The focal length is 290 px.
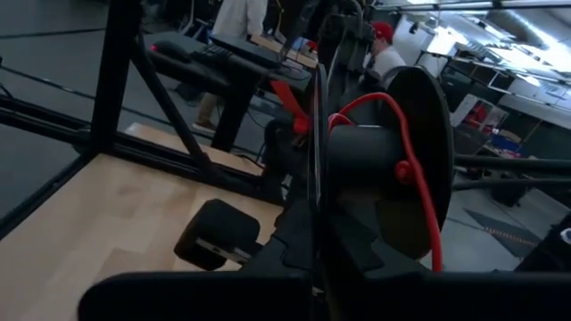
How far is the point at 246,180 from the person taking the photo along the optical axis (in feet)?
2.23

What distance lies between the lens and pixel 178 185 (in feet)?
1.92

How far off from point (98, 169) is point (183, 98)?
293.8 cm

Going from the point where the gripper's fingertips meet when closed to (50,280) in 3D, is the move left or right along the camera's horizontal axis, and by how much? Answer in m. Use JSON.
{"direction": "left", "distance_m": 0.286}

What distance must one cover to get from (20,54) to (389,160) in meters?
3.50

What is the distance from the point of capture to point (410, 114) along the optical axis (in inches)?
4.63

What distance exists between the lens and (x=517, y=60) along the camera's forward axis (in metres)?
4.74

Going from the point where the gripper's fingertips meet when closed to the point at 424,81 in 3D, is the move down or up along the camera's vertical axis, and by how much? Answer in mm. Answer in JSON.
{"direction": "up", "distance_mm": 50}

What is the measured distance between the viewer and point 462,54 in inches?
193.63

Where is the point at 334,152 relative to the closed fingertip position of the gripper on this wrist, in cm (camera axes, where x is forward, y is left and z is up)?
(0.4, -0.7, 2.2)

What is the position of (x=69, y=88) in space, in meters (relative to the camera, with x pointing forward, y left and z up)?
(2.358, 1.801, 0.601)

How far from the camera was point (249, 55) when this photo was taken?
0.97 meters

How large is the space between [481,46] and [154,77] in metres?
5.80

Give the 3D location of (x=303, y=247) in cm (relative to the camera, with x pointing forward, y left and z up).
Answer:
(6.8, -0.4, -2.0)

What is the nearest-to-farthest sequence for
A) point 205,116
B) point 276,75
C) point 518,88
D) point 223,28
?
point 276,75 < point 223,28 < point 205,116 < point 518,88

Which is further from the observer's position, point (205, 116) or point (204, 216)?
point (205, 116)

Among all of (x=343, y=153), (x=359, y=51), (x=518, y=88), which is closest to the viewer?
(x=343, y=153)

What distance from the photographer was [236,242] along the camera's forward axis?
186 mm

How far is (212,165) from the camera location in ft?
2.11

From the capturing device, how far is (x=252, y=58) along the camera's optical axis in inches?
38.29

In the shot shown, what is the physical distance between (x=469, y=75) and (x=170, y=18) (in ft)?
16.68

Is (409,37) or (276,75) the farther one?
(409,37)

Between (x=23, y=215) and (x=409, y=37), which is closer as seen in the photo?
(x=23, y=215)

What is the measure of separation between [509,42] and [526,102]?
1.04 metres

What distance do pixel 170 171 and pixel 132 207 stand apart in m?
0.14

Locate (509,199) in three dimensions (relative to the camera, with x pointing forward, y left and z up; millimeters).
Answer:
(4928, -3818, -646)

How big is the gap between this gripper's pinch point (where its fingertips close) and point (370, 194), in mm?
24
